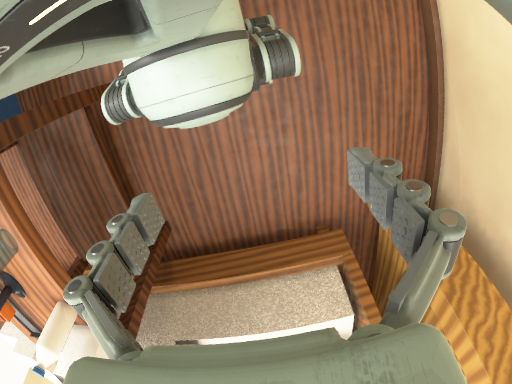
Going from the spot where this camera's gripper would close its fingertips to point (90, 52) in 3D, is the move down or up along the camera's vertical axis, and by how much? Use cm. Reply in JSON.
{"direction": "up", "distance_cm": 14.5}

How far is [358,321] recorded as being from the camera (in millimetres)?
926

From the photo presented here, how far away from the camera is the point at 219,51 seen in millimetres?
398

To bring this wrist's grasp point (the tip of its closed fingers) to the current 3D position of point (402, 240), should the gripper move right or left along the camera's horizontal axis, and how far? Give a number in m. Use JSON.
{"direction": "right", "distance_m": 0.060}

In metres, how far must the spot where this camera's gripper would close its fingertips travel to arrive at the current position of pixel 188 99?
0.339

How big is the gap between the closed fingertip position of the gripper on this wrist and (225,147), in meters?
1.013

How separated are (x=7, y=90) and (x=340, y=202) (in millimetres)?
1338

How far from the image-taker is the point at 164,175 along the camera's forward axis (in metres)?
1.190

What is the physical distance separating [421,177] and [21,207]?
1.673 meters

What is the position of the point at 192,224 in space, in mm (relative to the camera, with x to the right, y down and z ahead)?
(-334, 171, 1335)

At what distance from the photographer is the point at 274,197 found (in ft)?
4.166

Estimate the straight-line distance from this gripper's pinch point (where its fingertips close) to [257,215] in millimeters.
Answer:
1176

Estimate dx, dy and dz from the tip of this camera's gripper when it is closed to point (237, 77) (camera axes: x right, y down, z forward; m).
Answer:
(-0.029, -0.202, 0.285)

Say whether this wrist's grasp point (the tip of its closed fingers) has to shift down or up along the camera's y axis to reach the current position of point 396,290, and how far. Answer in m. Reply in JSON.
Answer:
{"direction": "down", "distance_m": 0.029}

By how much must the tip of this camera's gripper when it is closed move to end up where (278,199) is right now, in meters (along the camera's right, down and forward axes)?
(0.114, 0.040, 1.127)

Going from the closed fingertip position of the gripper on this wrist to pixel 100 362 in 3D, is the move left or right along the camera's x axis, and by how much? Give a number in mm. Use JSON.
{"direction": "left", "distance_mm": 30}

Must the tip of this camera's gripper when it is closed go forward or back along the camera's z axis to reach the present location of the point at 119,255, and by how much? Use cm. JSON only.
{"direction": "back", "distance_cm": 3.7}

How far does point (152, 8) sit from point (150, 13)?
2.2 cm

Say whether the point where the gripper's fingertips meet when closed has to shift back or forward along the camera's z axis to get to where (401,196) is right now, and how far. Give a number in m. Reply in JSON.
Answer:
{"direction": "back", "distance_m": 0.058}

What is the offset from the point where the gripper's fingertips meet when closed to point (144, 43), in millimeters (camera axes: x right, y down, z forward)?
(-143, -193, 133)
